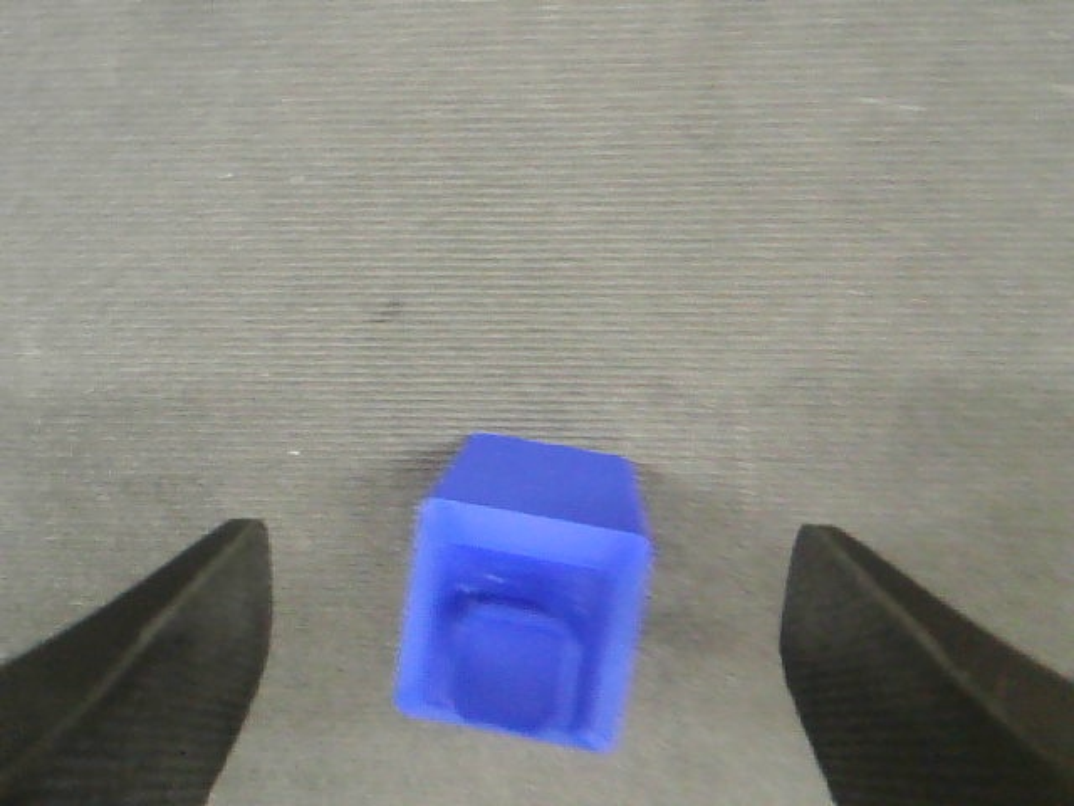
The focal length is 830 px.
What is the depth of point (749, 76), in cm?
21.7
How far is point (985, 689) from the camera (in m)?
0.083
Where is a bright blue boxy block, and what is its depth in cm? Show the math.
Pixel: (531, 553)
Opposite edges: (413, 568), (641, 609)
Apparent size = √((641 - 413)² + (609 - 568)²) = 232 px
Actual size ≈ 4.4 cm
Depth = focal length × actual size / apparent size = 830 × 4.4 / 232 = 15.7 cm
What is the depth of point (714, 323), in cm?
22.4
